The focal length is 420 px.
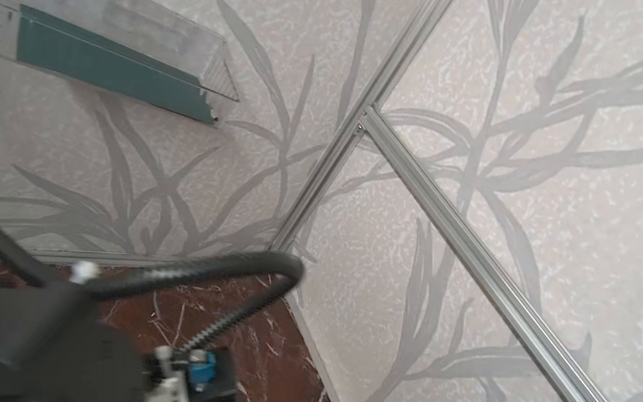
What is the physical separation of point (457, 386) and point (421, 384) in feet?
0.22

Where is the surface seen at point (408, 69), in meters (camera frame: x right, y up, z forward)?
(0.158, 0.220, 0.786)

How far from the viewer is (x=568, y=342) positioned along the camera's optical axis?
53.0 centimetres

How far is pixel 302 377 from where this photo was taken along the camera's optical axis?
772mm

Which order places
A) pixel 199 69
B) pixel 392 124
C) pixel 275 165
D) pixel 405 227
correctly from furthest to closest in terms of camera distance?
pixel 275 165, pixel 392 124, pixel 405 227, pixel 199 69

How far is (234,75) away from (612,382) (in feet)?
2.16

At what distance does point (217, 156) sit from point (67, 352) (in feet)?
2.12

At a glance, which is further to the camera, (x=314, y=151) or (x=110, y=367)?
(x=314, y=151)

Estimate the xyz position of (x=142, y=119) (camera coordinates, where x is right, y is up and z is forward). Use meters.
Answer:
(-0.279, 0.115, 0.675)

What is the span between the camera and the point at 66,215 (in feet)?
2.37

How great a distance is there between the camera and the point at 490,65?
66.6cm

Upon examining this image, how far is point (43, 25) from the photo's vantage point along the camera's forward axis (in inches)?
19.94

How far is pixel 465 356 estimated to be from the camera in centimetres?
63.0

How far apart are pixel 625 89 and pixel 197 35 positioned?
0.56 metres

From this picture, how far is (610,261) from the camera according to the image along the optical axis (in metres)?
0.51

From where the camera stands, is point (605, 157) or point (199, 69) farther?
point (199, 69)

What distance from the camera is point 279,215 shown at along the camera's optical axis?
3.117ft

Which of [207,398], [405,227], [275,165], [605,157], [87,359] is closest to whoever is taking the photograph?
[87,359]

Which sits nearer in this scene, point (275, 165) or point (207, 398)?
point (207, 398)

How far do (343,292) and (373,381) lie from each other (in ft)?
0.55

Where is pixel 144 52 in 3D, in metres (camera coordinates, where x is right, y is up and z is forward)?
(-0.246, 0.190, 0.607)

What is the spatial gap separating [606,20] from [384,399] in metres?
0.63

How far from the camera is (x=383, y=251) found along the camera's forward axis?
774 millimetres
